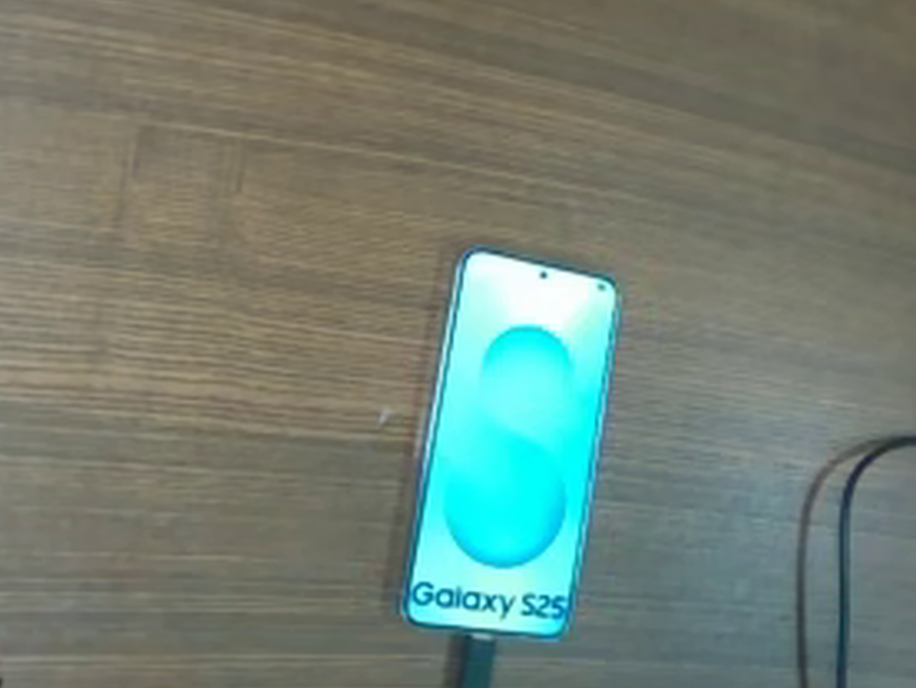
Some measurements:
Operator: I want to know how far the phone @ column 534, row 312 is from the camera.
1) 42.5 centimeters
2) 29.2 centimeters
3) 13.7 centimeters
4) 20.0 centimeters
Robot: 1
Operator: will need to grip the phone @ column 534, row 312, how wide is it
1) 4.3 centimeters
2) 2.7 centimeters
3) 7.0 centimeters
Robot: 3
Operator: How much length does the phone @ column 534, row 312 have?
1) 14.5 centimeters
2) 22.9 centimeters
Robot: 1
